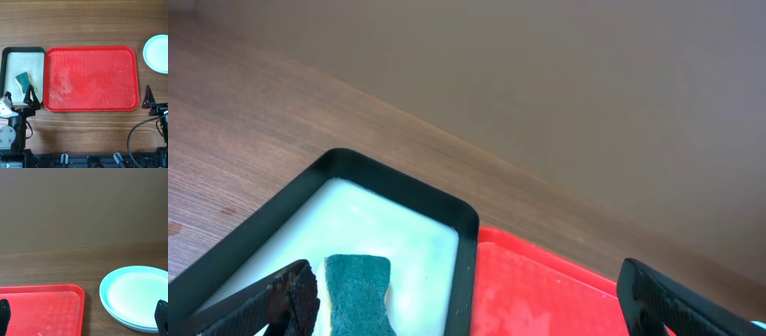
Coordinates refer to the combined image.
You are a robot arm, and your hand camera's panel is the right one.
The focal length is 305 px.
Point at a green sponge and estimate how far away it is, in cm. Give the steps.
Position in the image: (360, 289)
Edges: (329, 297), (386, 293)
Apparent span = √((386 − 329)² + (297 − 293)²) = 57 px
True span ≈ 4.2 cm
Distance from the camera = focal length × true span ÷ apparent span = 305 × 4.2 ÷ 57 = 22.5 cm
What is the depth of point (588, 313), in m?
0.367
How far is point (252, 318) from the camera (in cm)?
6.9
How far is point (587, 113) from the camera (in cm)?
57.0
